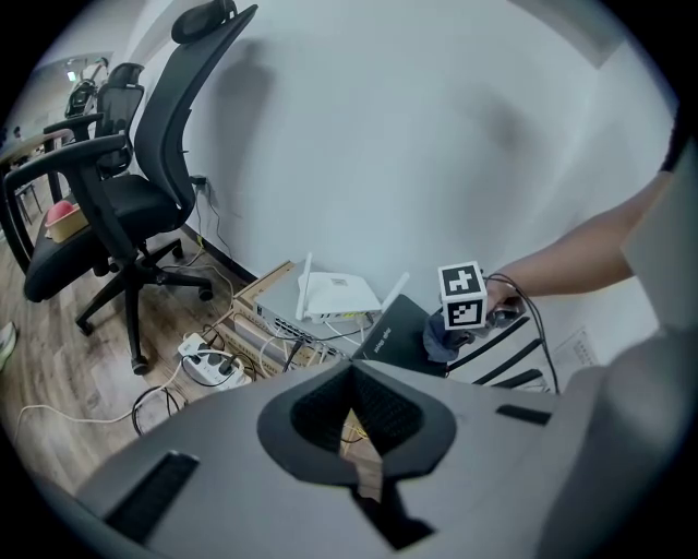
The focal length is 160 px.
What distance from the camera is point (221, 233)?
64.2cm

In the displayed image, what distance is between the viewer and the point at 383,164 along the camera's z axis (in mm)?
341

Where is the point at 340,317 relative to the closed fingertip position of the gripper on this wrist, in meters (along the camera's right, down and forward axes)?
(-0.024, 0.025, 0.216)

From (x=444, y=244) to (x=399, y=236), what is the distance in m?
0.118

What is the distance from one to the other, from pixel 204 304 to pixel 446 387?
853mm

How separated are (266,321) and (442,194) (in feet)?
1.580

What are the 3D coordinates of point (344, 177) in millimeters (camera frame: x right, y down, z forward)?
(-12, -261, 385)

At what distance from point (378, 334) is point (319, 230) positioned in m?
0.348

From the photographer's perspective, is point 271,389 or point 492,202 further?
point 492,202

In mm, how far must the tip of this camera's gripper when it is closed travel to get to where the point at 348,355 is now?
202

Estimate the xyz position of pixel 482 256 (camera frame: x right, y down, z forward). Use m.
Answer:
(0.349, -0.059, 0.359)

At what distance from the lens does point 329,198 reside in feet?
1.393

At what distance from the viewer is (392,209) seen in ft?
1.275

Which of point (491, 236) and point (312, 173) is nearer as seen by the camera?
point (491, 236)

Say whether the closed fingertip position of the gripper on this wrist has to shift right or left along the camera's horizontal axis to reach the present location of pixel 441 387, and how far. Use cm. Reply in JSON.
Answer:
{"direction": "right", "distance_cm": 3.8}

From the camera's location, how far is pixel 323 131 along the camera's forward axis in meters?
0.334

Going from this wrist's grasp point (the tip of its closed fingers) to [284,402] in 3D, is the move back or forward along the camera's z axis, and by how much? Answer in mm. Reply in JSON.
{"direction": "back", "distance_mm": 53}

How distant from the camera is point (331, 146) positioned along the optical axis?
1.154 ft

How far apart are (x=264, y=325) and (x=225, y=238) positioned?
58.5cm

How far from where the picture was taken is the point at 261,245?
1.946 ft

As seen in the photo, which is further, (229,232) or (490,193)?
(229,232)

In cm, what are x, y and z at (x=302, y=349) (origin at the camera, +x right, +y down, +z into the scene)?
(-9.7, 14.9, 32.1)

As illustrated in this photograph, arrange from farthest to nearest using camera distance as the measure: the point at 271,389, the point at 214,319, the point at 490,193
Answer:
the point at 214,319 → the point at 490,193 → the point at 271,389

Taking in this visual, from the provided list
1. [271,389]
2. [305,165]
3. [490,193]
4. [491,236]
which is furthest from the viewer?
[305,165]

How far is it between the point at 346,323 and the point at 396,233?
263 millimetres

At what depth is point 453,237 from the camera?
0.368 metres

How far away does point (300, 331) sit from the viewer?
11.62 inches
